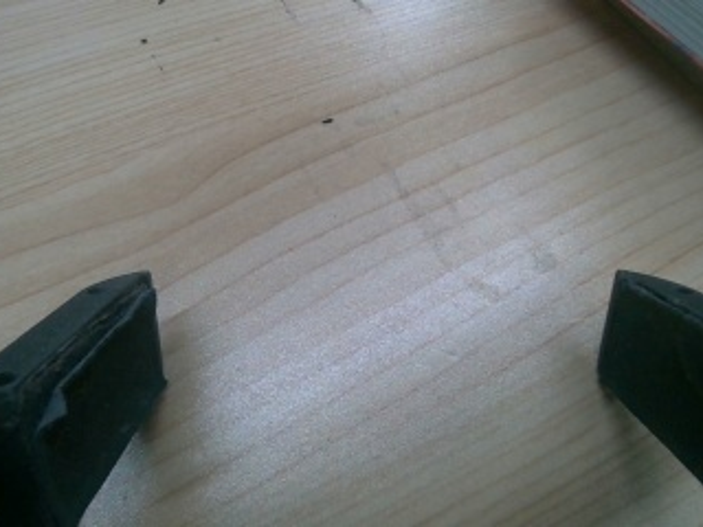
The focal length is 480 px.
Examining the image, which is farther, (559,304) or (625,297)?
(559,304)

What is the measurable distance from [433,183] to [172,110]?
0.238 ft

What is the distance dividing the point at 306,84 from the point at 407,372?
0.273ft

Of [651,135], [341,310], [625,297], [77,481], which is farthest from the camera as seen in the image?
[651,135]

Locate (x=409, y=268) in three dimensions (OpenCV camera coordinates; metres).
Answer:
(0.013, 0.001, 0.110)

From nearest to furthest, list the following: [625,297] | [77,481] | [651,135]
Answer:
[77,481] < [625,297] < [651,135]

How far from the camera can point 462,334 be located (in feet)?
0.34

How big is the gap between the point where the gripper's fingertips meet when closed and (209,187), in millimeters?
48

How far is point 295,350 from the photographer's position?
0.10m

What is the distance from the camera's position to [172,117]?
126 millimetres

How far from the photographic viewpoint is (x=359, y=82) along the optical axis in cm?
13.3

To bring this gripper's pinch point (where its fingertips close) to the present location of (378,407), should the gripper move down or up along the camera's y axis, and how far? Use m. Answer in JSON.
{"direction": "down", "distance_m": 0.022}

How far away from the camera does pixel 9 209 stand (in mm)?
112

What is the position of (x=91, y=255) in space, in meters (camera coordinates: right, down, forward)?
(-0.061, -0.002, 0.108)

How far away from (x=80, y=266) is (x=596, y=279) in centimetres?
11.9

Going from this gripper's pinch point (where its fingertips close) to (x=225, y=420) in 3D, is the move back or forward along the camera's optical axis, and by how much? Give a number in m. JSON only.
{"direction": "back", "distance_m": 0.019}

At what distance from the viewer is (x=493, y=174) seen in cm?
12.2

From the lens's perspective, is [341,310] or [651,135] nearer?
[341,310]

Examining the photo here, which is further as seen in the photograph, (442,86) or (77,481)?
(442,86)

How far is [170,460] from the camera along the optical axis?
0.09 meters

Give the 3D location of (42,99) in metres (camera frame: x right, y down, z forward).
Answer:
(-0.085, -0.045, 0.127)

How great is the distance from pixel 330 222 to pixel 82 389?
0.07 m

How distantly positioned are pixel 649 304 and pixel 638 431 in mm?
35

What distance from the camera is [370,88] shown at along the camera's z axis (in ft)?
0.43

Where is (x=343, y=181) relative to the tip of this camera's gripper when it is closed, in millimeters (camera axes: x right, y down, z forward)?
(-6, -28, 6)

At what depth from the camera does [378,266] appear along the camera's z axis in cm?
11.0

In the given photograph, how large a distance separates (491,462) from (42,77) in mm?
151
